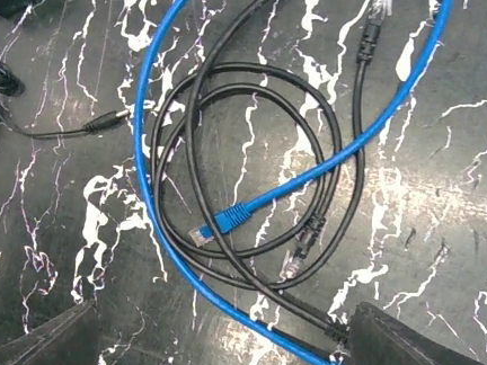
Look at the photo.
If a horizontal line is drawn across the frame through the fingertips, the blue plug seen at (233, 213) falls above it.
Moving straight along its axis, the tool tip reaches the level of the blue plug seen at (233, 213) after 14.4 centimetres.
